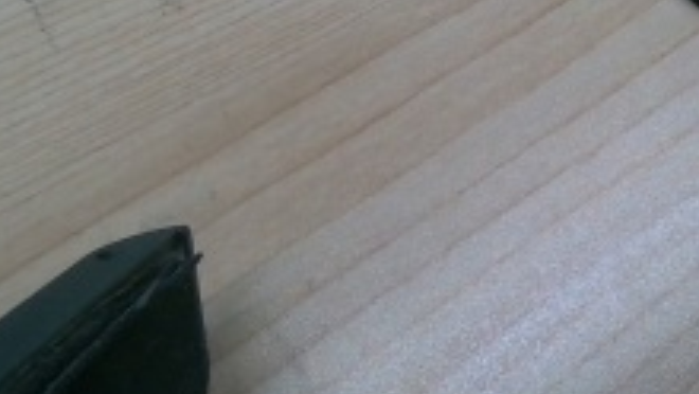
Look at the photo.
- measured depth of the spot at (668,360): 9.3 cm
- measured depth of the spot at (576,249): 10.3 cm
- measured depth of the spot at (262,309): 10.8 cm
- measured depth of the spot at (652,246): 10.1 cm
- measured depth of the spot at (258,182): 11.8 cm
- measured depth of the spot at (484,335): 10.0 cm
